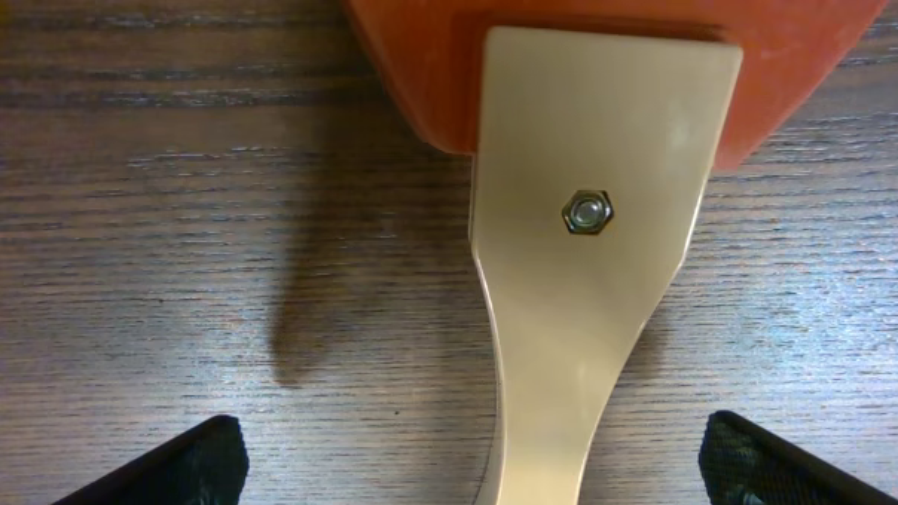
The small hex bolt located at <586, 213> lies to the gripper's right.
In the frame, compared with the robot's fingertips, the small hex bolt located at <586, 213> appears higher.
